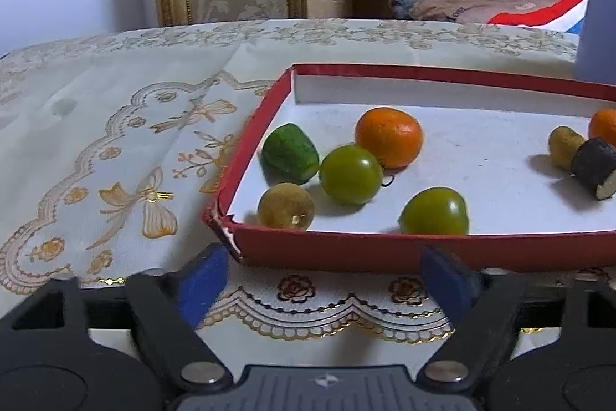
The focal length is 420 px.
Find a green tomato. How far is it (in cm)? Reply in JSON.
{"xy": [434, 212], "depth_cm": 19.1}
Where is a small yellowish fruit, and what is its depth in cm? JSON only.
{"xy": [286, 206], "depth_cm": 20.9}
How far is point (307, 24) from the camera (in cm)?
58.3
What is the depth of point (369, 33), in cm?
55.0
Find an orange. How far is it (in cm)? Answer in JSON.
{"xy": [389, 137], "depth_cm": 25.4}
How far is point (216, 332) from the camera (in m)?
0.165
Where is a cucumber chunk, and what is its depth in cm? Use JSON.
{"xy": [289, 152], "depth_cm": 24.6}
